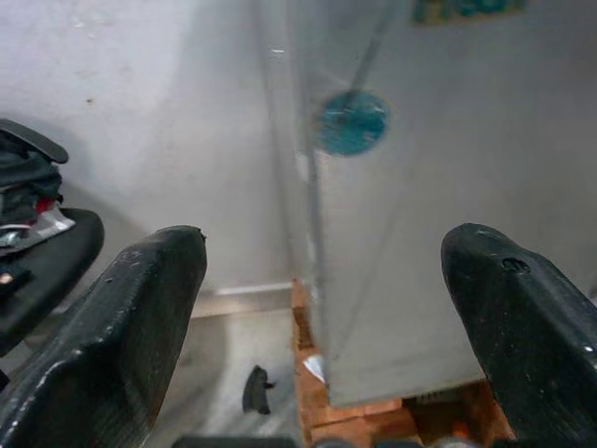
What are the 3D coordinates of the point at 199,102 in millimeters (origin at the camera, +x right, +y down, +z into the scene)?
(-225, -268, 837)

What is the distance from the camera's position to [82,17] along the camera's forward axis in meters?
0.759

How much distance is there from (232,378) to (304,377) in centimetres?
30.6

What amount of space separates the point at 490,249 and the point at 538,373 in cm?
2.6

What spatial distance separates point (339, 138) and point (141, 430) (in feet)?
1.133

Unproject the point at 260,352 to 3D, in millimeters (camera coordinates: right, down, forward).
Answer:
(-111, 348, 1032)

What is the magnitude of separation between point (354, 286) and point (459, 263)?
1.367 feet

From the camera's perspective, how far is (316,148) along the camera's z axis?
15.28 inches

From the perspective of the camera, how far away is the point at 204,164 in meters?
0.901

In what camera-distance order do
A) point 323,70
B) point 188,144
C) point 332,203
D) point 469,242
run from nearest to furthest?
point 469,242 < point 323,70 < point 332,203 < point 188,144

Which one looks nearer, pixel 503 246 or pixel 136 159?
pixel 503 246

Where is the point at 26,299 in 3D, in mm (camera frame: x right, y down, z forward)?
(-459, 125, 633)

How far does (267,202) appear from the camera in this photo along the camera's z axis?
3.127ft

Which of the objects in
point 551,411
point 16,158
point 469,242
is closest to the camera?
point 551,411

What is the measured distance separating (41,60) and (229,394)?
86.3 cm

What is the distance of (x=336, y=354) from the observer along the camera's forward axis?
1.884 ft

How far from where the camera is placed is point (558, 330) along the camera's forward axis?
61mm

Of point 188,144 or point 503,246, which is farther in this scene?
point 188,144

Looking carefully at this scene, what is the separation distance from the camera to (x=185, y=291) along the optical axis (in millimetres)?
87

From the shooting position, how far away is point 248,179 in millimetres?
923

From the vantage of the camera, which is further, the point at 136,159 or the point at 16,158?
the point at 136,159

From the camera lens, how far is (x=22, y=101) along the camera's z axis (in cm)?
83.1

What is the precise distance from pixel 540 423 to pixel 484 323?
0.069ft
